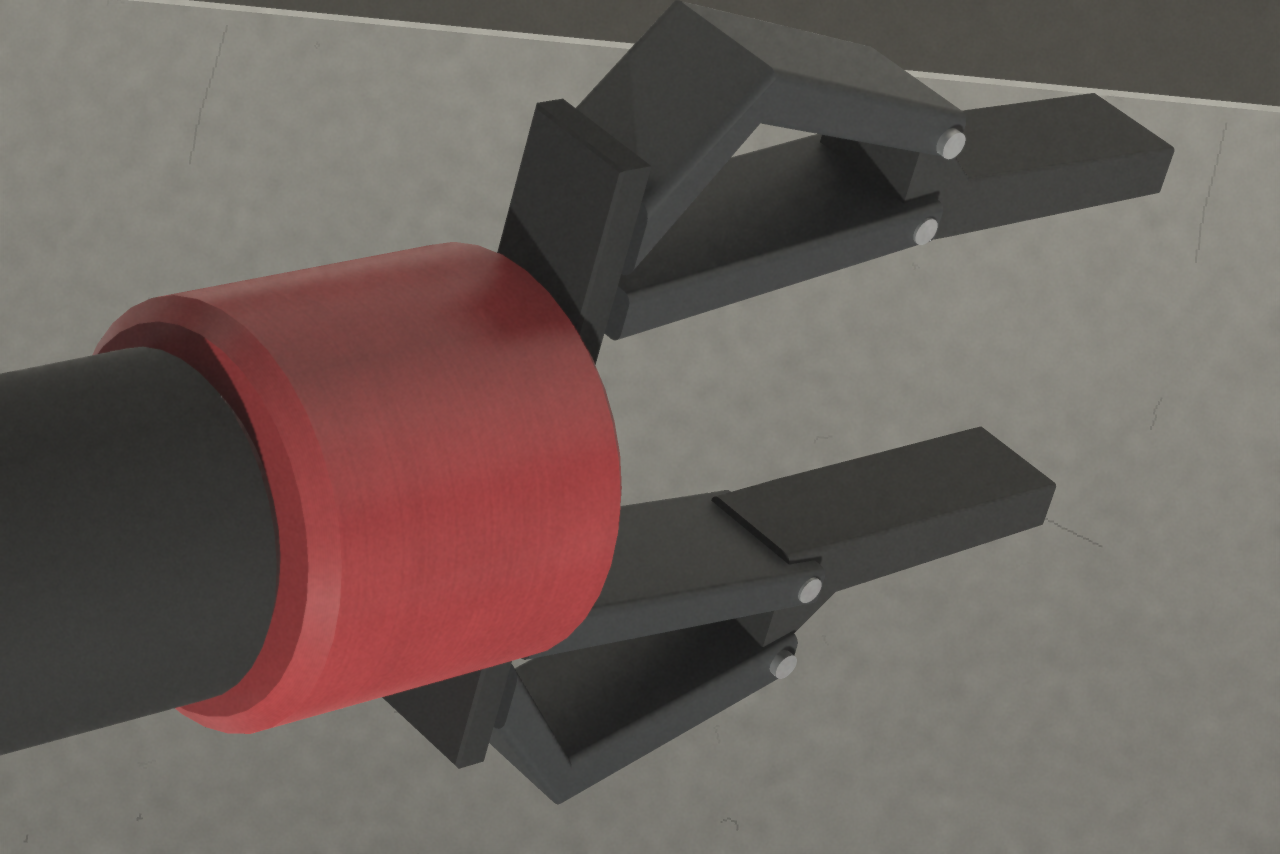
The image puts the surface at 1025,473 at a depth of 70.6 centimetres.
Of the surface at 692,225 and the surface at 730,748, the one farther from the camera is the surface at 730,748.
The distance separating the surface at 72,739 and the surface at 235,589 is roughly 38.6 centimetres.
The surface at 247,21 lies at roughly 96.3 centimetres from the camera.
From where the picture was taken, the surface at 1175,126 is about 95.8 centimetres away.
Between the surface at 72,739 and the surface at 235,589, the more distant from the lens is the surface at 72,739.
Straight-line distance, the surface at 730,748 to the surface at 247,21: 20.1 centimetres.
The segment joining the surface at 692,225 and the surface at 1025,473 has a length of 11.4 centimetres.
